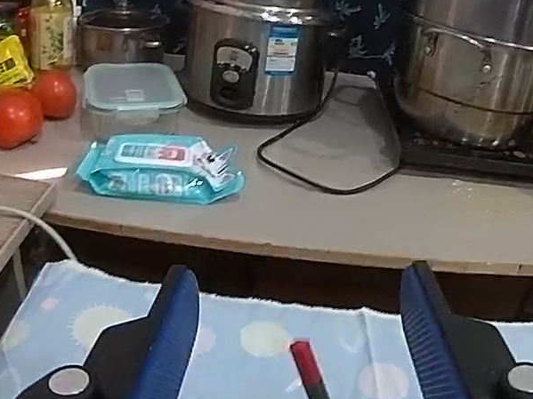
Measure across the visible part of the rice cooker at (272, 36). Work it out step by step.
Actual span ≈ 25.2 cm
Edges: (188, 31), (339, 40)
Span in pixels = √((339 - 188)² + (40 - 31)²) = 151 px
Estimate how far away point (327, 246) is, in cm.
61.1
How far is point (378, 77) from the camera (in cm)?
112.8
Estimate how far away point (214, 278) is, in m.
0.631
